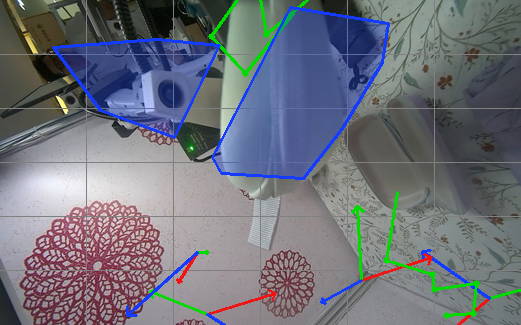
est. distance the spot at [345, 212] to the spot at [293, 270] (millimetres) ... 284
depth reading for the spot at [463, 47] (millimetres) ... 202
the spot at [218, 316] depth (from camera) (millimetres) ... 635
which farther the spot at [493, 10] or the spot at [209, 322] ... spot at [209, 322]
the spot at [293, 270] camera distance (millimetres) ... 692
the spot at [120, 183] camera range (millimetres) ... 693
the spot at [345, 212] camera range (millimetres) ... 605
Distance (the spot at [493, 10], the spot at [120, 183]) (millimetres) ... 905
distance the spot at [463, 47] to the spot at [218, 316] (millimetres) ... 827
